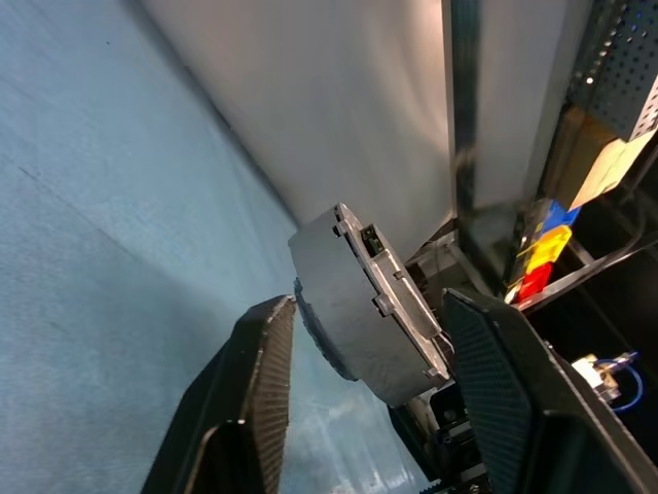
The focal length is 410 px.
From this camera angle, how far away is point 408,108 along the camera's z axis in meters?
0.73

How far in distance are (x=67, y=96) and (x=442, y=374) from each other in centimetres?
23.2

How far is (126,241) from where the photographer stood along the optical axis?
198 mm

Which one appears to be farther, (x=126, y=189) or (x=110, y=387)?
(x=126, y=189)

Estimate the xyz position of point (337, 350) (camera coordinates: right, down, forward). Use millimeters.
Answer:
(2, 30, 124)

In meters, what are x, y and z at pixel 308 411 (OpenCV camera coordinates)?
(-0.020, 0.138, 0.351)

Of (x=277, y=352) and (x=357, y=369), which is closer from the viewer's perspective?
(x=277, y=352)

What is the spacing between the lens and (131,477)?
0.412ft

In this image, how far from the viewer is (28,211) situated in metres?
0.14

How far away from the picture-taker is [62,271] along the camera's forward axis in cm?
14.4

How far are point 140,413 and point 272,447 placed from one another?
0.302 feet

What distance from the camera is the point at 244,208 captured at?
0.50 meters

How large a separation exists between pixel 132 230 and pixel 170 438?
0.17 m

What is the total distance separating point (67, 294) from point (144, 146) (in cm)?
17.9

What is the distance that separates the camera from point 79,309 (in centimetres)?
14.2

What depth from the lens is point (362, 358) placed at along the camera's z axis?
4.83 inches

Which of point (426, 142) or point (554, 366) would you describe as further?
point (426, 142)

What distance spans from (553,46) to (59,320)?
0.64 m

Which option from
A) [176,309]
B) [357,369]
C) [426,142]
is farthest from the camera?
[426,142]

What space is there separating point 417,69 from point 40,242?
663 mm

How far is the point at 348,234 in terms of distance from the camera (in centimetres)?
13.2

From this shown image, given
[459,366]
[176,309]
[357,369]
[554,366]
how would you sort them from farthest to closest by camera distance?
[176,309]
[357,369]
[459,366]
[554,366]

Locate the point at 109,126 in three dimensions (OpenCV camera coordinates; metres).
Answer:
(-0.137, -0.078, 0.247)
